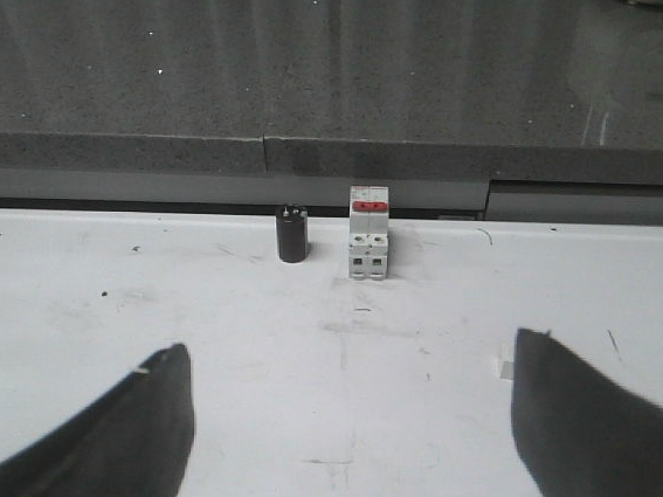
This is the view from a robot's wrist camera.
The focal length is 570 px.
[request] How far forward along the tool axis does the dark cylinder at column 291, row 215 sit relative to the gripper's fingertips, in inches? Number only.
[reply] 15.9
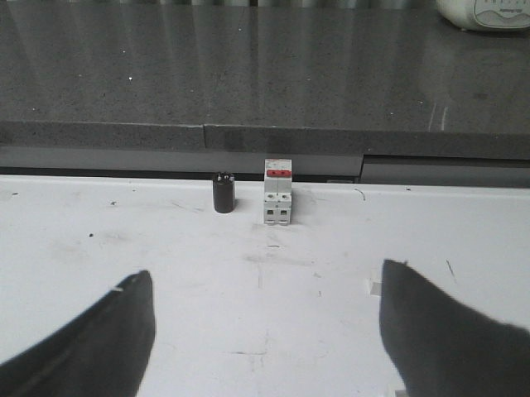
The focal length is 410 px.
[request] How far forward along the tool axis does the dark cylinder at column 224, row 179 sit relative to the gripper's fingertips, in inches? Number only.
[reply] 16.0
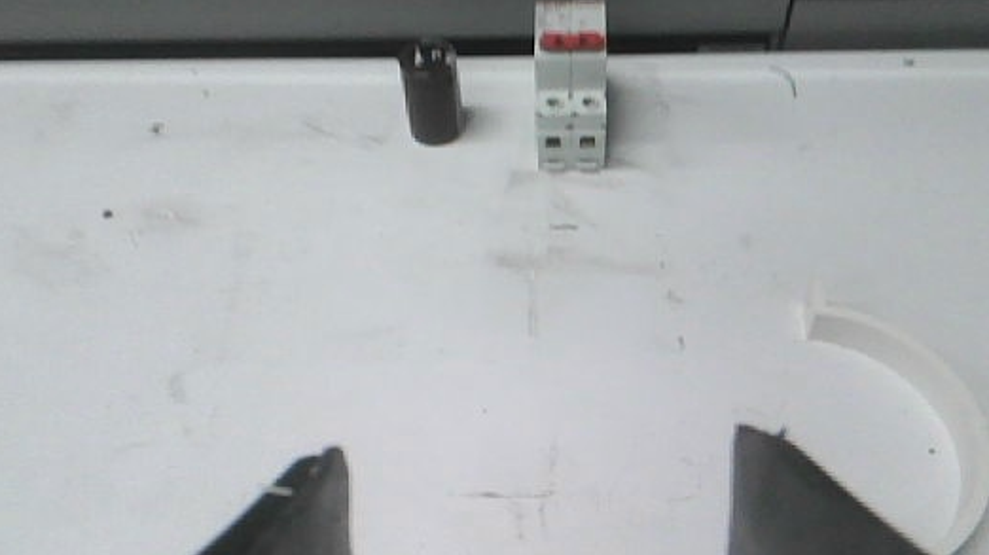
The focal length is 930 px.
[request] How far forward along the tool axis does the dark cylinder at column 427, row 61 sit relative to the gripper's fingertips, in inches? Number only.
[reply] 14.9
